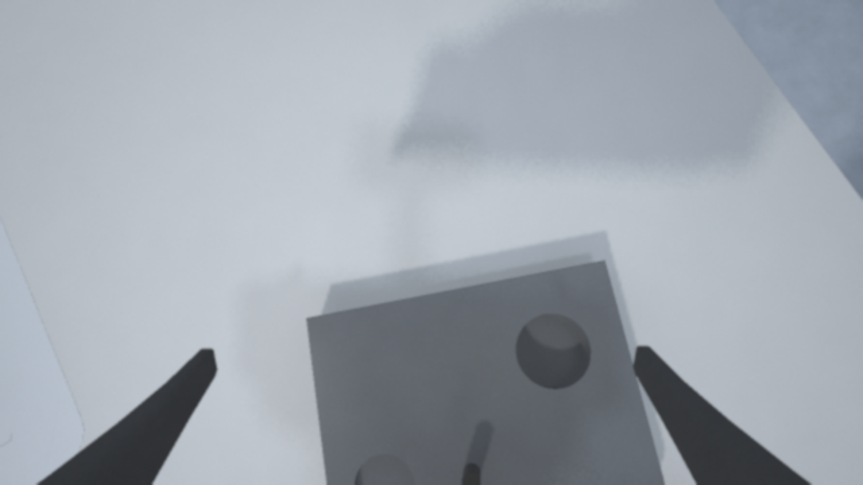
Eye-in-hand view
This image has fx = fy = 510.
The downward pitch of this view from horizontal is 76 degrees.
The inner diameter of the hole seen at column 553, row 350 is 29mm.
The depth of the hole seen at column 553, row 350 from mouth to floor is 17mm.
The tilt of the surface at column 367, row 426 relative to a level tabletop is 0 degrees.
